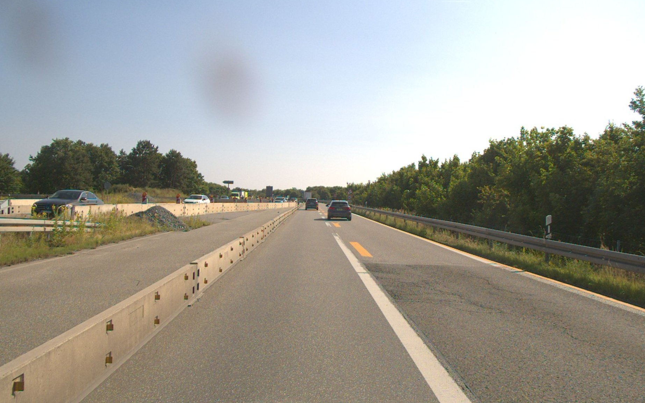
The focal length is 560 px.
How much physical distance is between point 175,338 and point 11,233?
9.63 meters

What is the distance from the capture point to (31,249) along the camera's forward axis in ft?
44.3

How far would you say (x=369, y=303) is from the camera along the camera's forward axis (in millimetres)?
8186

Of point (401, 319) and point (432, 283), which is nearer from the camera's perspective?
point (401, 319)

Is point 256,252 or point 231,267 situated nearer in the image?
point 231,267

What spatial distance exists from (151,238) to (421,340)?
1598 centimetres

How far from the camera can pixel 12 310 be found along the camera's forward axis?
7.44 meters

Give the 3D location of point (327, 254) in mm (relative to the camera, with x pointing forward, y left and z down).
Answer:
(15621, -134, 1413)

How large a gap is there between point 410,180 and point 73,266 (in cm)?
4488

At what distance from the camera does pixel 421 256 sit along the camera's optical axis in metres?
15.9

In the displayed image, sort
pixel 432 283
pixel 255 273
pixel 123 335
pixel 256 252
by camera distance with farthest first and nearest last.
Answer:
pixel 256 252
pixel 255 273
pixel 432 283
pixel 123 335

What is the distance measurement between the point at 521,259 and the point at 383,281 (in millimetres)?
5689

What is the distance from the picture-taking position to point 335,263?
13.3 meters

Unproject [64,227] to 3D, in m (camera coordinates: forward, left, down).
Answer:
(16.99, 7.74, 0.75)

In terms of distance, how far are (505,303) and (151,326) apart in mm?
5463

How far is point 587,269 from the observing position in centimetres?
1300

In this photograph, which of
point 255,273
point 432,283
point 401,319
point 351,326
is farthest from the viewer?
point 255,273

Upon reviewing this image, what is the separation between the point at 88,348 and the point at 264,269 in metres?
7.94

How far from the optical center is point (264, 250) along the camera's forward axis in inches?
650

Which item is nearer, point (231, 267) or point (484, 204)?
point (231, 267)

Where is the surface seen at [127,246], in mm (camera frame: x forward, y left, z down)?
(16943, 5836, 1296)

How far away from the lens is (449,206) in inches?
1464

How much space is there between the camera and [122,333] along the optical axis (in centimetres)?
492
